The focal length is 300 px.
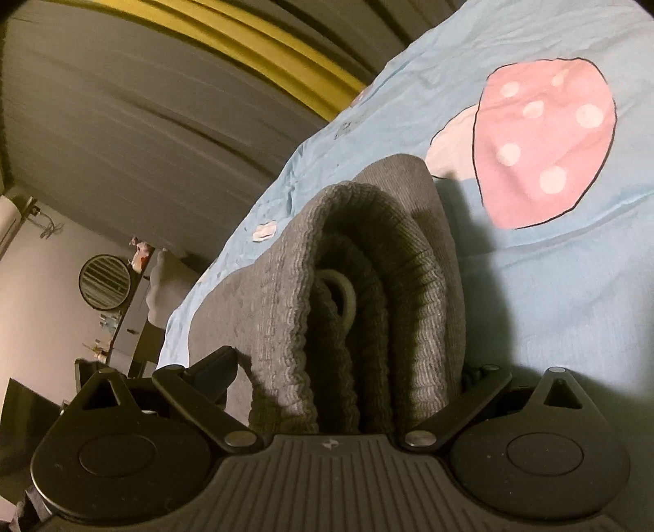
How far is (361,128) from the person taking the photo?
1.094 feet

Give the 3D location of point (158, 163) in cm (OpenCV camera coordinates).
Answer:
(-86.7, -57.5, 128.5)

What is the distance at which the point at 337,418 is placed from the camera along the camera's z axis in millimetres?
95

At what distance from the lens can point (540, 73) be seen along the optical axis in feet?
0.418

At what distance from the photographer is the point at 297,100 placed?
1.000 meters

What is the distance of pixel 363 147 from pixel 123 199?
1.811 meters

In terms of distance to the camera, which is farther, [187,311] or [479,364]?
[187,311]

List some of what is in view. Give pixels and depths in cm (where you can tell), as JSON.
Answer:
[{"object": "sheet", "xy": [543, 139], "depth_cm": 12.1}, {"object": "round mirror", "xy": [104, 281]}, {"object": "ribbed waistband layers", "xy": [367, 287], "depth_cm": 11.2}]

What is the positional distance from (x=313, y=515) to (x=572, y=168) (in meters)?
0.162

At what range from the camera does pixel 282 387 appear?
0.083m

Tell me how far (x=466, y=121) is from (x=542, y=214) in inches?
4.00

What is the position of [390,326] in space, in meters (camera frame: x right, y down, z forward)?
(0.023, 0.019, 0.114)

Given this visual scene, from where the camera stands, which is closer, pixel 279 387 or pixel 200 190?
pixel 279 387

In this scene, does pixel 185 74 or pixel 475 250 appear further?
pixel 185 74

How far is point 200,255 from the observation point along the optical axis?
1851 millimetres

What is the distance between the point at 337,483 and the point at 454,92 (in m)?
0.268

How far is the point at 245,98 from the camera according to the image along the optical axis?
39.79 inches

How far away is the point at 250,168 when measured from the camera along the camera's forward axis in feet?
4.229
